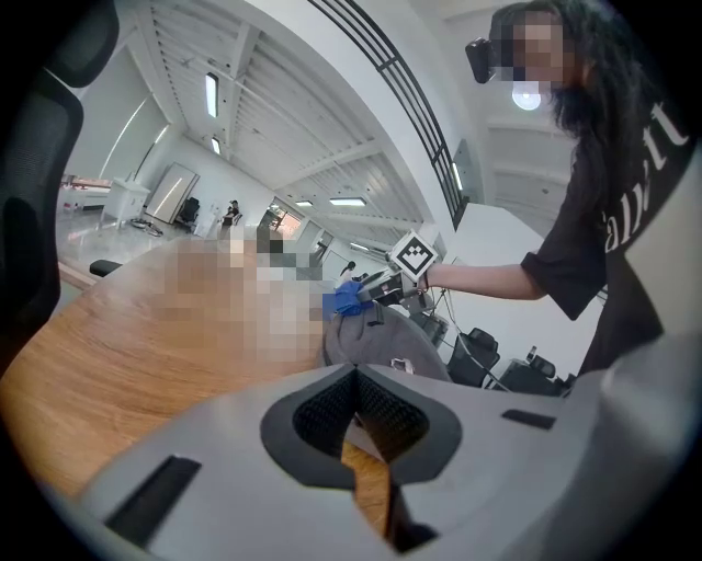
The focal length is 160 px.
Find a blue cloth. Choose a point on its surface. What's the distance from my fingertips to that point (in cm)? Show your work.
Where the fingertips would meet: pixel (365, 358), depth ≈ 11.0 cm
Blue cloth: pixel (347, 300), depth ≈ 31.6 cm
Forward = object depth − fingertip depth = 31.6 − 11.0 = 20.6 cm
Right of the fingertips ≈ -2.1 cm
Down from the fingertips ≈ -1.7 cm
Total distance = √(forward² + right² + down²) = √(20.6² + (-2.1)² + (-1.7)²) = 20.8 cm
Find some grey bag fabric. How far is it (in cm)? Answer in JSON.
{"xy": [354, 342], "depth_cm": 23.5}
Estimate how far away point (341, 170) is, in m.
2.572
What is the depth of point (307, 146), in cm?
234.7
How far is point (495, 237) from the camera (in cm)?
248.5
